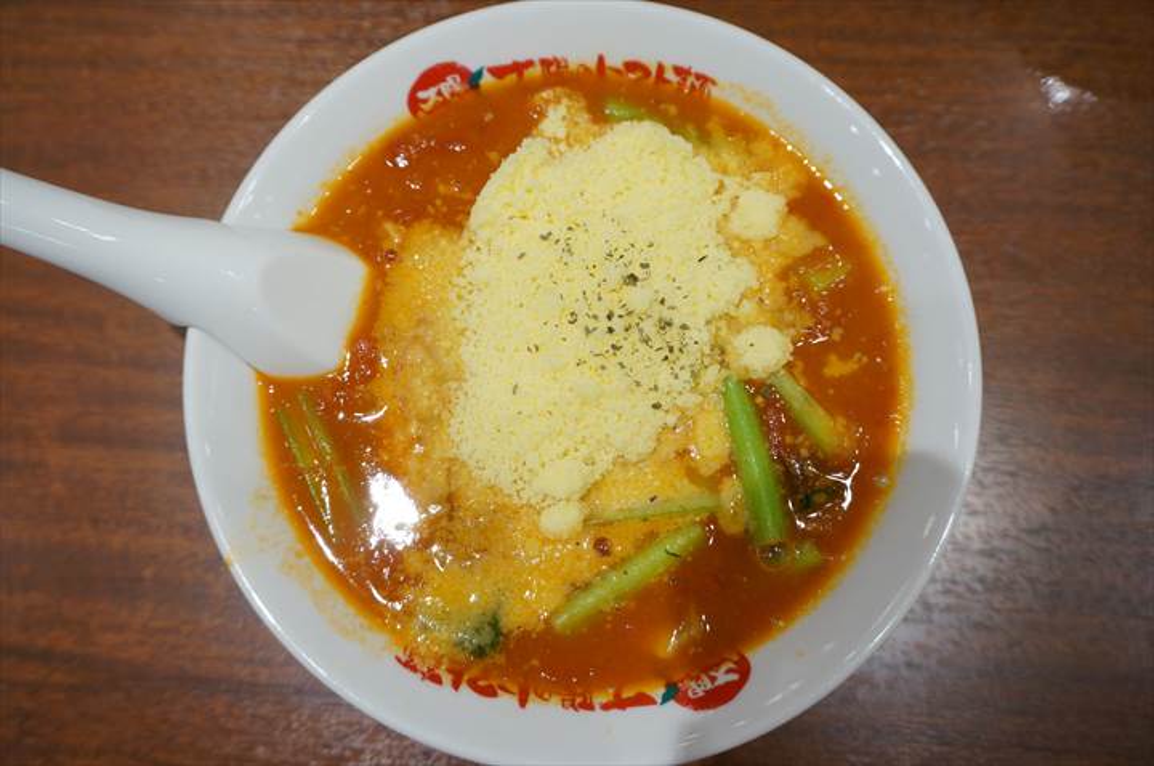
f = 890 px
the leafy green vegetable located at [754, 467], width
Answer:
0.4 inches
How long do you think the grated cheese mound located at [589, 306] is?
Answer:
4.1 inches
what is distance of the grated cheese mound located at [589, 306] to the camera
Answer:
9.1 inches
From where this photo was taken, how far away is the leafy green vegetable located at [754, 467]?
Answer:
9.1 inches
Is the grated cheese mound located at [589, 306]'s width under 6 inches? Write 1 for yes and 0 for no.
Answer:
1
